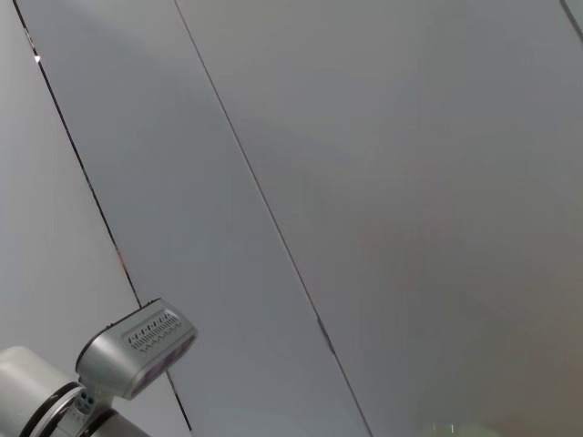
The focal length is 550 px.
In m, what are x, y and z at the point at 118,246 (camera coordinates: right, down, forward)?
(-0.317, 0.047, 0.984)

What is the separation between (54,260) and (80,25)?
38.4 cm

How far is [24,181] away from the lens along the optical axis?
927 mm

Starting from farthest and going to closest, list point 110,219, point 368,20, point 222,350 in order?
point 110,219, point 222,350, point 368,20

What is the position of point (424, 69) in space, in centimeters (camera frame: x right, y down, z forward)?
(11.8, -13.9, 51.4)

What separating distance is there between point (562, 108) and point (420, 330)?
0.263m

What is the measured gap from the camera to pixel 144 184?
88.4 centimetres

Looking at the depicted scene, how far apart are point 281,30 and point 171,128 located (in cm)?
26.0

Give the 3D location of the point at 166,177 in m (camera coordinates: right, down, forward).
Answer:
(-0.199, -0.065, 0.838)

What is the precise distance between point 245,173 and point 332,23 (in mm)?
229

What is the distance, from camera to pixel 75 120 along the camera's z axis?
0.982 meters

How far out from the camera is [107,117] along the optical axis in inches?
35.88

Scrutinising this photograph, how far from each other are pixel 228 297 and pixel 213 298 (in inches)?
1.36

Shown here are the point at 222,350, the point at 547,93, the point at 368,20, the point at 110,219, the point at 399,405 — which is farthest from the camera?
the point at 110,219

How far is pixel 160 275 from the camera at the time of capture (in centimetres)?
91.3

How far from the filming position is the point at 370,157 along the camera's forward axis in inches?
22.75

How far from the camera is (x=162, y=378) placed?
959 mm

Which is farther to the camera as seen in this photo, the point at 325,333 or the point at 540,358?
the point at 325,333

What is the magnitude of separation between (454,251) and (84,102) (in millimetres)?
698

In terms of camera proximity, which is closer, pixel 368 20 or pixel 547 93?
pixel 547 93

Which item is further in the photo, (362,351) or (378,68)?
(362,351)

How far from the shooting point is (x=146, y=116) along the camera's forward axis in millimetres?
835

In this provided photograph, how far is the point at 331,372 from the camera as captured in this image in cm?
69.5
